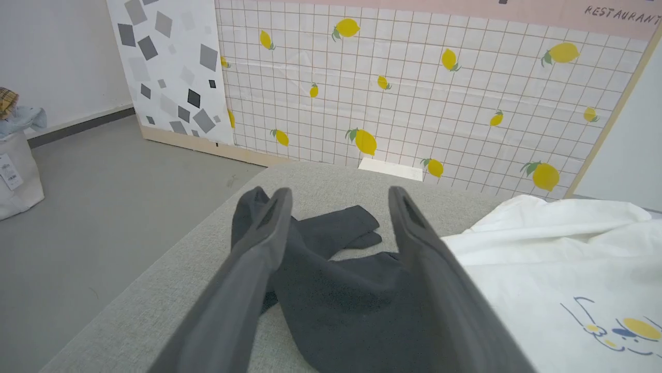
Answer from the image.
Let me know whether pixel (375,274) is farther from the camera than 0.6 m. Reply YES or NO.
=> NO.
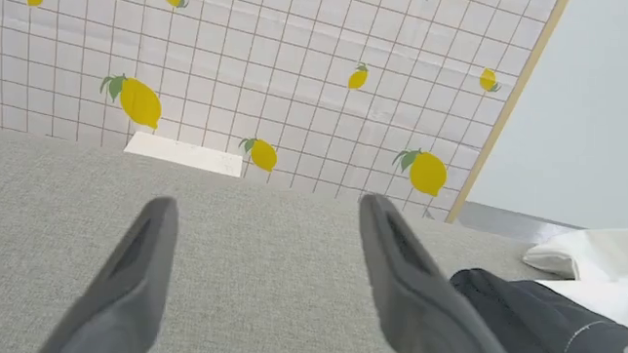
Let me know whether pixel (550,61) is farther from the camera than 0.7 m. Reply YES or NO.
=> YES.
